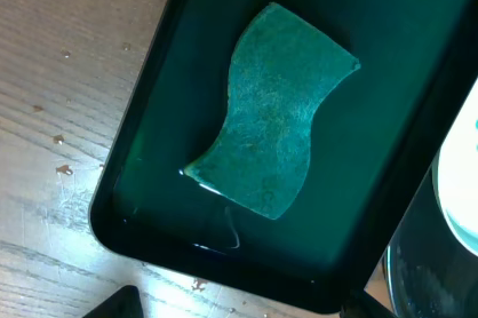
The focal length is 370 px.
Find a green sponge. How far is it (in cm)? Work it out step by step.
Pixel: (289, 64)
Opposite edges: (229, 198), (312, 26)
Apparent size = √((312 - 229)² + (198 - 26)²) = 191 px
Actual size ≈ 11.4 cm
Distance = focal length · actual size / apparent size = 370 · 11.4 / 191 = 22.1 cm
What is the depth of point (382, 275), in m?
0.303
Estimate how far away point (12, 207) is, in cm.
24.3
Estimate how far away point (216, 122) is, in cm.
24.8
